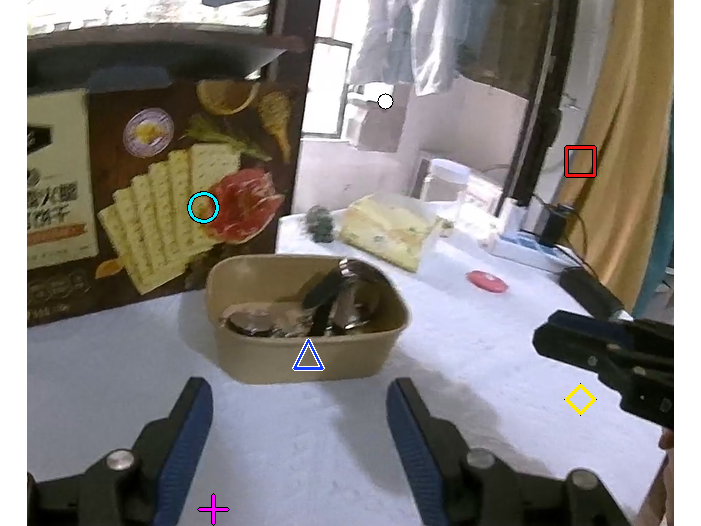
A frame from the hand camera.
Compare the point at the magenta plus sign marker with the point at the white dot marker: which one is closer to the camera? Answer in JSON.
{"answer": "point at the magenta plus sign marker"}
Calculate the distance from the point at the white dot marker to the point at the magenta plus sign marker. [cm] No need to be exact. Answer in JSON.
{"answer_cm": 239}
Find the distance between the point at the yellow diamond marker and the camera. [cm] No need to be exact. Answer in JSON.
{"answer_cm": 33}
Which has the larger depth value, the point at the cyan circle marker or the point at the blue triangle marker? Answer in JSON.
{"answer": "point at the cyan circle marker"}
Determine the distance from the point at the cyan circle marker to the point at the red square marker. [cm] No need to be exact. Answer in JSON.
{"answer_cm": 107}
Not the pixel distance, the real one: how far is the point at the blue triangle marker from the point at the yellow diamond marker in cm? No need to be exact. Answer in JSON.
{"answer_cm": 30}
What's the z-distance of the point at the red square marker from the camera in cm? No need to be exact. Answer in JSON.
{"answer_cm": 95}
